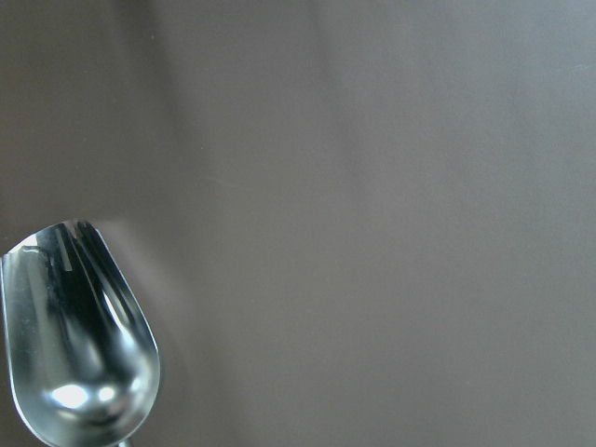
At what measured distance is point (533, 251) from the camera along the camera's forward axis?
0.302m

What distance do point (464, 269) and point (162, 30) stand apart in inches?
10.18

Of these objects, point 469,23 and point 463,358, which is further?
point 463,358

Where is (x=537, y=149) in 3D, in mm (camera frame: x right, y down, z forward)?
(163, -50, 294)

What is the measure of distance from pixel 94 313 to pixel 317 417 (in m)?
0.170

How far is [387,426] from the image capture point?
31.3 cm

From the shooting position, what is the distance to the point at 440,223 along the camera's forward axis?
0.977ft

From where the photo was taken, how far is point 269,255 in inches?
11.67

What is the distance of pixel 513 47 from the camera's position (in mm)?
286

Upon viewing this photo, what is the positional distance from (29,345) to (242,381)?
13.9 cm

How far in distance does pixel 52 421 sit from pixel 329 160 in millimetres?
239

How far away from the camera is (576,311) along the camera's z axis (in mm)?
309

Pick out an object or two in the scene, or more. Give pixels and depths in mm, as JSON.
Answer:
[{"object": "metal scoop", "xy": [79, 345], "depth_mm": 274}]

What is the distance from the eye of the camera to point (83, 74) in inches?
10.99

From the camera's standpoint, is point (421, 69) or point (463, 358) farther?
point (463, 358)

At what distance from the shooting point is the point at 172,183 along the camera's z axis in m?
0.289

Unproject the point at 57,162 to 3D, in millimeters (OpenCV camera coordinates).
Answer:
(-160, -39, 285)

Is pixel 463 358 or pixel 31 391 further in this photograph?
pixel 463 358
